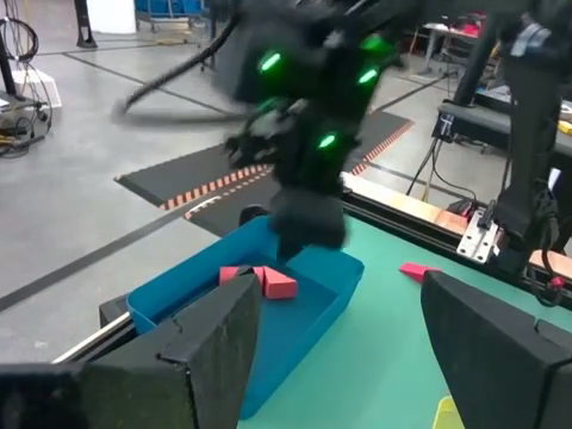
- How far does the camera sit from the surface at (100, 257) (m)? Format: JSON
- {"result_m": 1.79}
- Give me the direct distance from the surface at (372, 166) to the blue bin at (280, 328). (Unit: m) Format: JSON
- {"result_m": 2.60}
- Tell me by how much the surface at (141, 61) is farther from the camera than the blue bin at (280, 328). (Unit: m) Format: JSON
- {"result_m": 4.03}
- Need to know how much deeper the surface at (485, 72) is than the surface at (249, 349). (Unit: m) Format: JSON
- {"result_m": 0.92}
